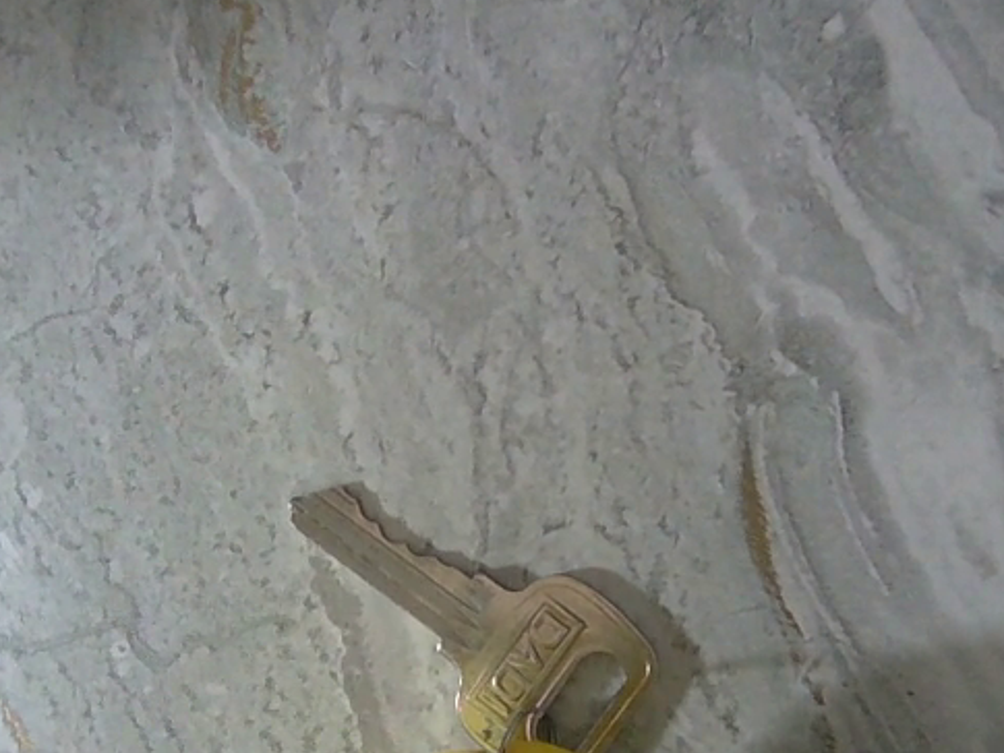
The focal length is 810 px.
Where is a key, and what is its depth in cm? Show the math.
Pixel: (516, 644)
Opposite edges: (293, 504), (620, 722)
Size in pixels = √((620 - 293)² + (722 - 504)²) = 393 px
Real size ≈ 5.3 cm
Depth = focal length × real size / size in pixels = 810 × 5.3 / 393 = 10.9 cm
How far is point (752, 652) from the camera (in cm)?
9.8
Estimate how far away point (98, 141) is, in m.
0.121
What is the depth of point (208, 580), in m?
0.117
